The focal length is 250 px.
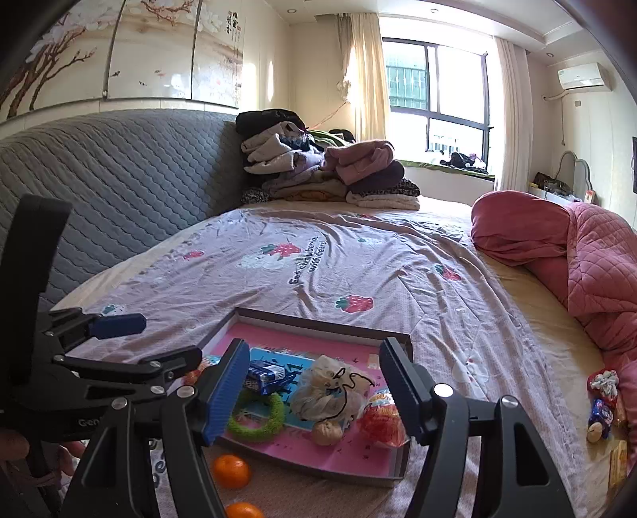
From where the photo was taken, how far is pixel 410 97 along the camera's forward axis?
2478 millimetres

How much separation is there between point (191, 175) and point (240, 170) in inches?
15.26

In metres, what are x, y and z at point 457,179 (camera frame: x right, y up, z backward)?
(1.615, 1.135, -2.299)

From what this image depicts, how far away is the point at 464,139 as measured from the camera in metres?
2.527

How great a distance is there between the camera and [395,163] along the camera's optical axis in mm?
1091

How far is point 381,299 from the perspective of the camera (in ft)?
1.584

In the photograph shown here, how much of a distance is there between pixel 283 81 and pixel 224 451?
9.967ft

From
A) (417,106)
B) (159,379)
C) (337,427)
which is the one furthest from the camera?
(417,106)

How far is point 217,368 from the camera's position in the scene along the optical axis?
8.8 centimetres

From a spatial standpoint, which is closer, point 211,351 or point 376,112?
point 211,351

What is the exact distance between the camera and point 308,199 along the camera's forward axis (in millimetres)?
1271

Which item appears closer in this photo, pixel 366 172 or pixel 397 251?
pixel 397 251

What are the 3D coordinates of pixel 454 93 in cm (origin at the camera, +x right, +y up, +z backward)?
(191.2, 257.4, -224.3)

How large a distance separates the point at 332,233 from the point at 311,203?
532 millimetres

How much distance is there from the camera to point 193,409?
6.7cm

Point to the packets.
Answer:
(600, 405)

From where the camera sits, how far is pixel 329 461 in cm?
20.7

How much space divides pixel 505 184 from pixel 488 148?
95.0 cm

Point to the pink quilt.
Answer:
[597,255]
